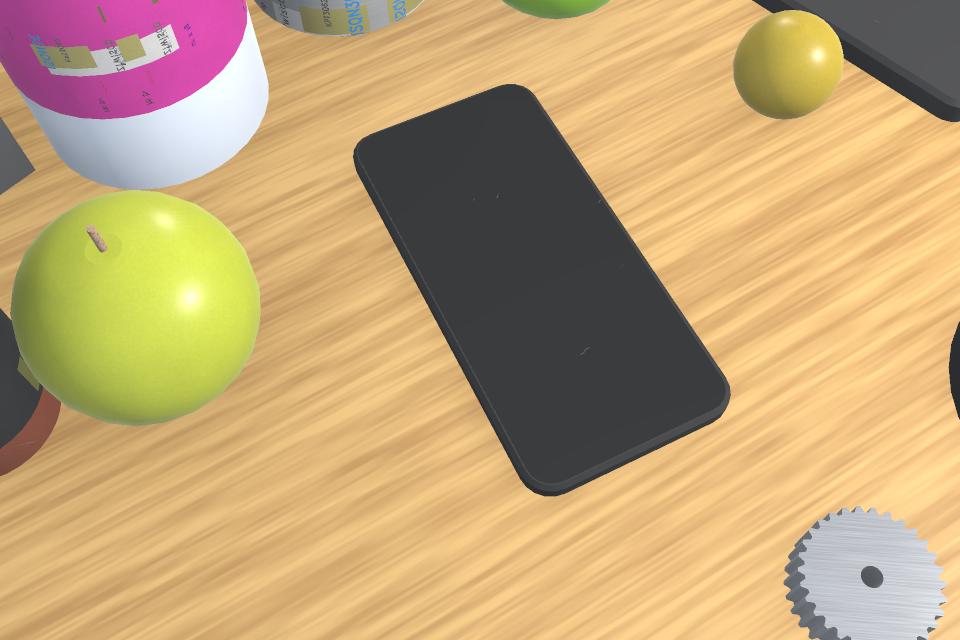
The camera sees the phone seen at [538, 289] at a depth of 335 mm.
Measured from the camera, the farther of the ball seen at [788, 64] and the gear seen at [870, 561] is the ball.
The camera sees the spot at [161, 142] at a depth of 347 mm.
